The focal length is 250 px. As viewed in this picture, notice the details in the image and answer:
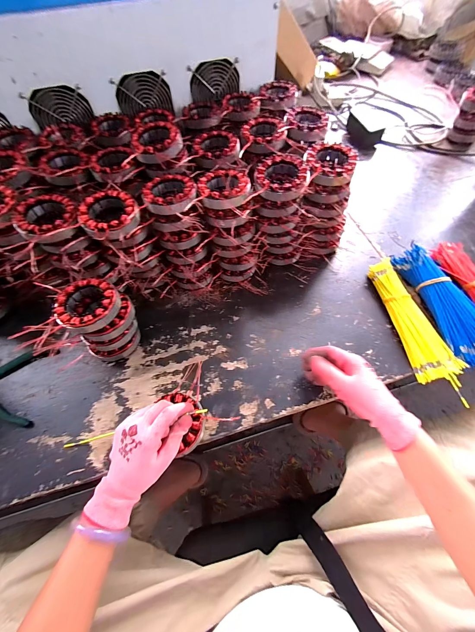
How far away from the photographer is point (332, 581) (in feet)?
1.12

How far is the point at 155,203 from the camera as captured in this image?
0.39m

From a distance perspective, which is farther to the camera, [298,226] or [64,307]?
[298,226]

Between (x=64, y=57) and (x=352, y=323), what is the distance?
2.360 ft

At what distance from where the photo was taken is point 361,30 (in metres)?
1.14

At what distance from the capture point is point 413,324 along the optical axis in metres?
0.44

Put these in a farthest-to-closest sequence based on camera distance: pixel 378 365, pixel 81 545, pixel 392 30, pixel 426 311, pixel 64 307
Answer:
1. pixel 392 30
2. pixel 426 311
3. pixel 378 365
4. pixel 64 307
5. pixel 81 545

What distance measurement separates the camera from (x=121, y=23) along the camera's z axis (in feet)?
1.47

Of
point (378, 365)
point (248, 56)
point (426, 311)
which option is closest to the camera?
point (378, 365)

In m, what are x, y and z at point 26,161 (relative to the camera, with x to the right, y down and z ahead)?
(-0.372, -0.274, 0.443)

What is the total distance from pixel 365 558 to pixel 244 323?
40.3cm

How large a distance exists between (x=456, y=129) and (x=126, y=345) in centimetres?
110.8

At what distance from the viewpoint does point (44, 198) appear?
391 mm

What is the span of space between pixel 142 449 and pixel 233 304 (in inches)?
11.74

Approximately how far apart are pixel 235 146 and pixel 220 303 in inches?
11.48

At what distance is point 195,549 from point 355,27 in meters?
1.97

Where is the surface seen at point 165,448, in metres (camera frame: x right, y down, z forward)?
(-0.092, 0.169, 0.320)

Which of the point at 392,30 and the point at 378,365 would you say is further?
the point at 392,30

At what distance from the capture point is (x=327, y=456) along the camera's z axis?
831 millimetres

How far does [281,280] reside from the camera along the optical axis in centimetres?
53.4

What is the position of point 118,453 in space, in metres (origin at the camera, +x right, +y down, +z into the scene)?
(-0.150, 0.173, 0.315)

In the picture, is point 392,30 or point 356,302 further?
point 392,30

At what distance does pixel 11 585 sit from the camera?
0.33 meters
